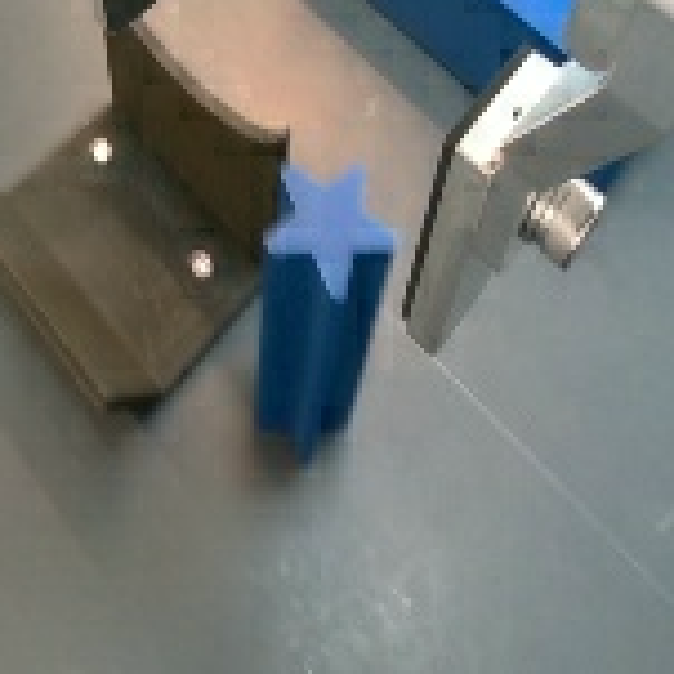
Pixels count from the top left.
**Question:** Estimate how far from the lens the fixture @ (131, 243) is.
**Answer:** 12.9 in.

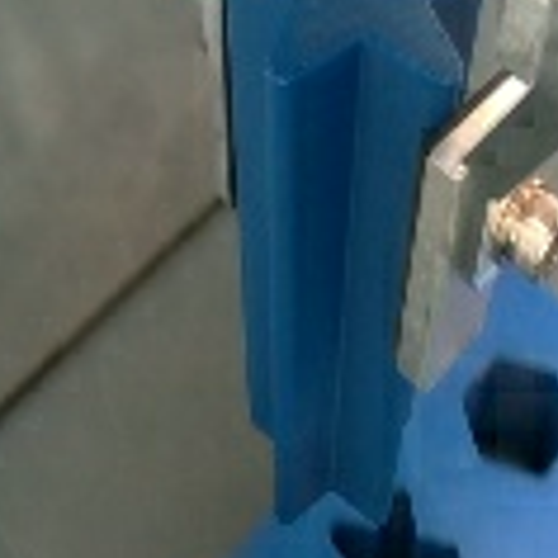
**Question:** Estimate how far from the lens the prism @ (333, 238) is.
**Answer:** 5.2 in.

